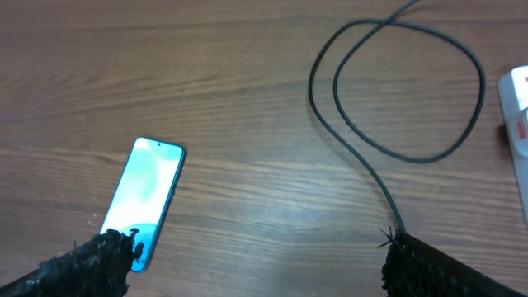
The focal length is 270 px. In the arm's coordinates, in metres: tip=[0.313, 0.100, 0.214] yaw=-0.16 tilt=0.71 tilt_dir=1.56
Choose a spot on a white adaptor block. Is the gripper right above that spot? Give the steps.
White adaptor block: at (514, 81)
Where the gripper would land: (286, 230)
Gap right in the image ≈ 0.251 m
Gap up in the image ≈ 0.160 m
Image right, in the arm's axes = (cos(yaw), sin(yaw)) = (cos(-0.16), sin(-0.16)) = (0.987, -0.159)
Image up, in the arm's axes = (-sin(yaw), cos(yaw)) = (0.159, 0.987)
Move = gap right × image right + gap up × image up = 0.251 × (0.987, -0.159) + 0.160 × (0.159, 0.987) = (0.273, 0.118) m
New position = tip + move = (0.313, 0.100) + (0.273, 0.118) = (0.586, 0.218) m
Length of the move = √(0.273² + 0.118²) = 0.297 m
Lined up (within 0.02 m)? 0.297 ≥ 0.02, so no
